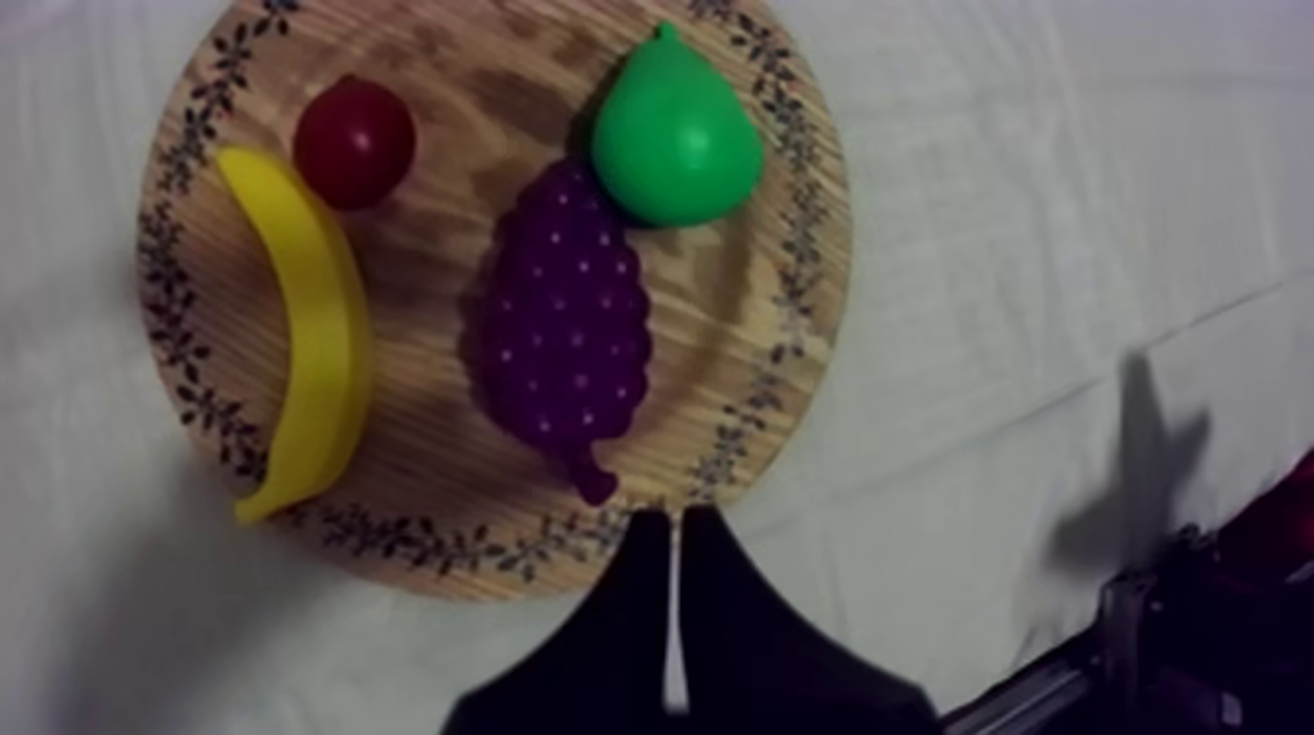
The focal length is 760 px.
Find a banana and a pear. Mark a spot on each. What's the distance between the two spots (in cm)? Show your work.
Banana: pixel (331, 376), depth: about 26.9 cm
Pear: pixel (677, 143), depth: about 27.3 cm
Gap in the image plane: about 15.7 cm
Depth gap = 27.3 - 26.9 = 0.4 cm
Straight-line distance = sqrt(gap in the image plane^2 + depth gap^2) = sqrt(15.7^2 + 0.4^2) = 15.7 cm
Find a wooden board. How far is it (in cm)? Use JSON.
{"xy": [448, 517], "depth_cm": 31.6}
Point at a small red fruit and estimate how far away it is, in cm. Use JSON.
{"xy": [352, 143], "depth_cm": 25.9}
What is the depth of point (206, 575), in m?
0.297
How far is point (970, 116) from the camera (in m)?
0.373
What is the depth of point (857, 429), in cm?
36.7
